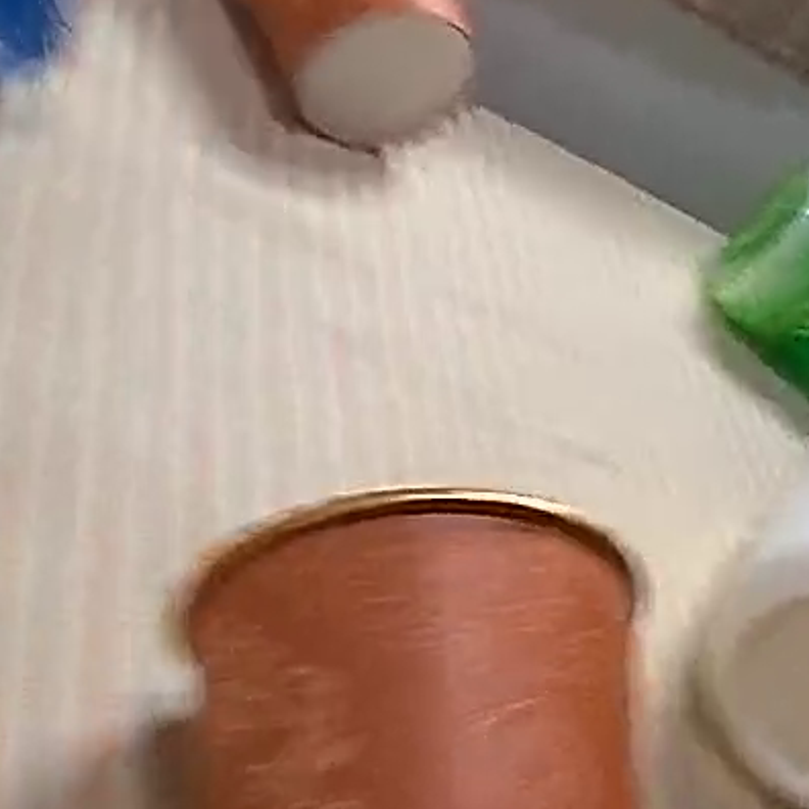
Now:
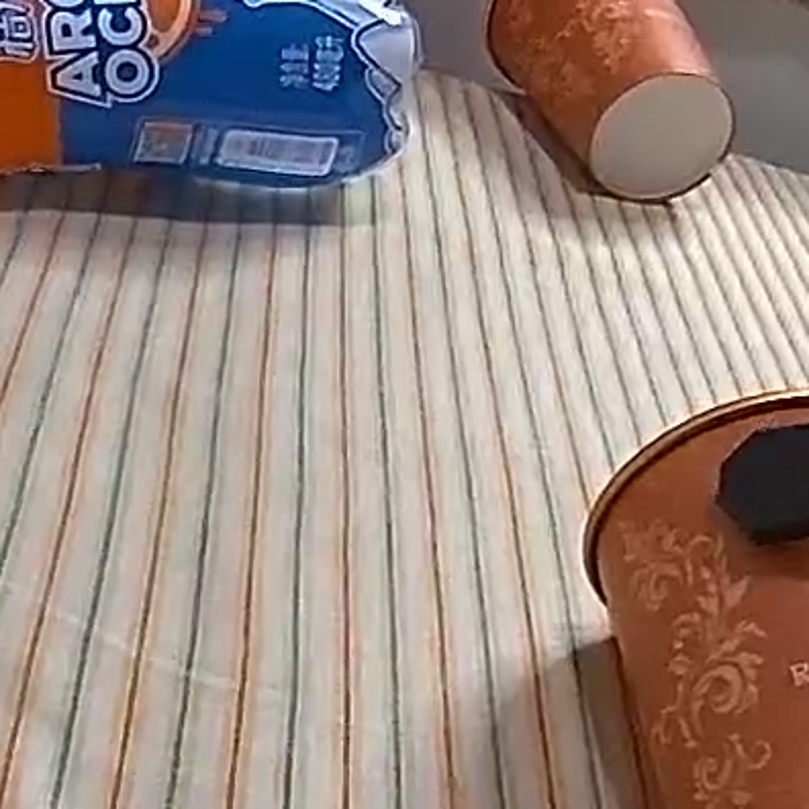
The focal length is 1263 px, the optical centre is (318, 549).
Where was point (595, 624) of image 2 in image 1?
[183, 697]
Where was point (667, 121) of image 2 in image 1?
[395, 62]
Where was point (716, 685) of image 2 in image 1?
out of view
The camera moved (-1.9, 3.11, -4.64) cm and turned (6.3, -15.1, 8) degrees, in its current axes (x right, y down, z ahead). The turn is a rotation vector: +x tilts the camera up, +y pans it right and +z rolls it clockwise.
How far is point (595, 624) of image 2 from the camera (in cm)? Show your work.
Same point in image 1: (183, 697)
Lens distortion: small
Corrected for the turn = (183, 697) rotated by (-6.3, 15.1, -8) degrees = (551, 837)
Shift in y = 837 - 624 = 213 px
Pixels from centre = 837 - 549 = 288 px
Depth = (focal length * move down - pixels from centre * move ahead) / shift = (1263 * 3.11 - 288 * (-4.64)) / 213 = (3927.93 - (-1336.32)) / 213 = 5264.25 / 213 = 24.7 cm
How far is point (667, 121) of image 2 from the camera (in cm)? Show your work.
Same point in image 1: (395, 62)
Lens distortion: too large to triangulate
Depth by eye ≈ 37.3 cm
